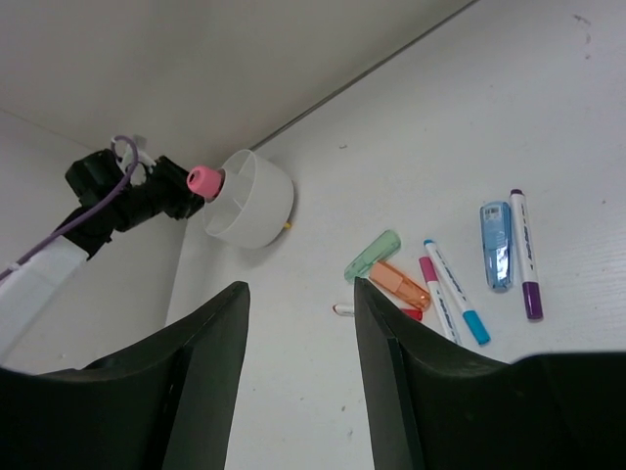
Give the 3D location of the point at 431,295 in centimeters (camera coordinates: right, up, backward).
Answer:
(11.7, -5.7, -38.5)

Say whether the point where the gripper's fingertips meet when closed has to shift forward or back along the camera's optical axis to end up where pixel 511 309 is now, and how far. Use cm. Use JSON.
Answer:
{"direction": "forward", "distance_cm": 18.7}

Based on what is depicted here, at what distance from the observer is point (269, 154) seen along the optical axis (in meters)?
0.756

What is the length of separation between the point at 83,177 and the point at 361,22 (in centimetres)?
46.5

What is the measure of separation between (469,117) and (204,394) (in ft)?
1.447

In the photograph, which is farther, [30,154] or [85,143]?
[85,143]

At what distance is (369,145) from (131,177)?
378 mm

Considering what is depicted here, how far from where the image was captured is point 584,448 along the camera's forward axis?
0.029 m

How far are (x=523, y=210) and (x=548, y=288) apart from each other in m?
0.075

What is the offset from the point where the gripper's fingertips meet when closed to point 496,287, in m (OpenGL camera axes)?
(0.167, -0.025, -0.195)

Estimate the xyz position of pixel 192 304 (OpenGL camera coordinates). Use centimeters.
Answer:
(-24.7, -13.3, -77.8)

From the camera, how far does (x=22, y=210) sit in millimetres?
758

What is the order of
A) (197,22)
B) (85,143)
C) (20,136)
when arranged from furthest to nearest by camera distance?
1. (85,143)
2. (20,136)
3. (197,22)

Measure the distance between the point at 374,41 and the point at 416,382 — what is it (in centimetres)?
63.9

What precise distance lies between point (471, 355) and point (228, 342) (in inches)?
2.62

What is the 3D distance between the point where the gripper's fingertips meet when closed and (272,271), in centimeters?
47.1

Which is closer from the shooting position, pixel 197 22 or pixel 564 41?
pixel 564 41

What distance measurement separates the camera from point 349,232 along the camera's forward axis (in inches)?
20.35

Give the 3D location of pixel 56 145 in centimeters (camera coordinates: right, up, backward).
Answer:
(-56.6, 20.2, -83.6)

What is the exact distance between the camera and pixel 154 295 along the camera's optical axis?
2.944 feet

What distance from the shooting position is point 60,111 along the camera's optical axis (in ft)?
2.560

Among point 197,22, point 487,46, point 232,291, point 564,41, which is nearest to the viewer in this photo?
point 232,291

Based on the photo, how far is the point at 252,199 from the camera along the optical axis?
1.840 feet

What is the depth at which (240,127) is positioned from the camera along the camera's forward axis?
0.805 m

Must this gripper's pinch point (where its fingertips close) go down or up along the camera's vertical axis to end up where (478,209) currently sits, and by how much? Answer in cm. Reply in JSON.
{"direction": "up", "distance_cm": 4.9}

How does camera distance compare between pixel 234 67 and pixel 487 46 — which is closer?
pixel 487 46

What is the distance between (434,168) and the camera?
0.451 meters
